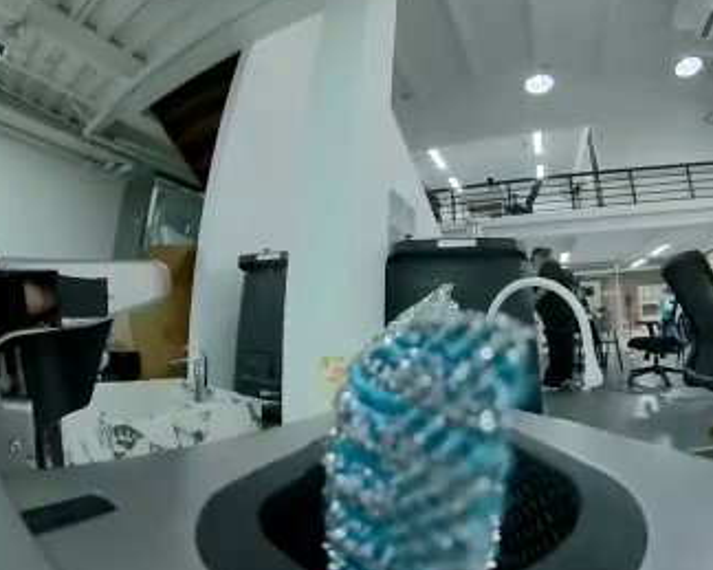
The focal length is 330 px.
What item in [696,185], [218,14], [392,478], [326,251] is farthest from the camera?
[696,185]

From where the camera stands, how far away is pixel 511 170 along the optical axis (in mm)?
5842

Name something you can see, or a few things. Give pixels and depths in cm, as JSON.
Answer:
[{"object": "sparkly blue scrubber", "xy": [421, 513], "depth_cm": 6.5}]

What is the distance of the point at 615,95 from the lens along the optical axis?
4.330 m

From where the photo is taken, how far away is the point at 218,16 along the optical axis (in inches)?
64.30

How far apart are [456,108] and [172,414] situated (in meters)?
6.527

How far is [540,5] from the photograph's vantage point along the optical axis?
10.460 feet

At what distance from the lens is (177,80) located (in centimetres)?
213.7

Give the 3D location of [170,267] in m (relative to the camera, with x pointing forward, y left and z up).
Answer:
(1.668, 0.955, 0.073)

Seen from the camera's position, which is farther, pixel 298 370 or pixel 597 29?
pixel 597 29

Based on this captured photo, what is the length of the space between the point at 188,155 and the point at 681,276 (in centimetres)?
371.2

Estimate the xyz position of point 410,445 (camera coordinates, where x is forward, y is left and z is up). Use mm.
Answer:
(69, -11, -35)

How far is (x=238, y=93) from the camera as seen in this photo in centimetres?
175.7

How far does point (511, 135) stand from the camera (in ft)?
17.785

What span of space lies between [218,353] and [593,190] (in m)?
6.470

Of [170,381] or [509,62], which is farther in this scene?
[509,62]

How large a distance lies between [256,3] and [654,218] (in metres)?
6.598

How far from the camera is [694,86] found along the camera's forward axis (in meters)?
3.505
